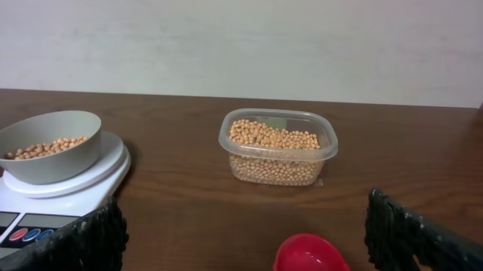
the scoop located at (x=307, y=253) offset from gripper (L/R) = right by 6.8 cm
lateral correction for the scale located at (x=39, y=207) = left by 23.6 cm
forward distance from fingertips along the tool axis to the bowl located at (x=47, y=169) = 15.8 cm
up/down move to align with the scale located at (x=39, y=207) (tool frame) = down by 12.6 cm
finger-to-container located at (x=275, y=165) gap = 23.8 cm
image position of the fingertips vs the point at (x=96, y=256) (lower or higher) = higher
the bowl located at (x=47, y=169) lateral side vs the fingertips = left
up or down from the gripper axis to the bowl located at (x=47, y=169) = down
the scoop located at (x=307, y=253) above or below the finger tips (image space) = below
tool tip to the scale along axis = 15.0 cm
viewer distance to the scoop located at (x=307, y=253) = 24.2 cm
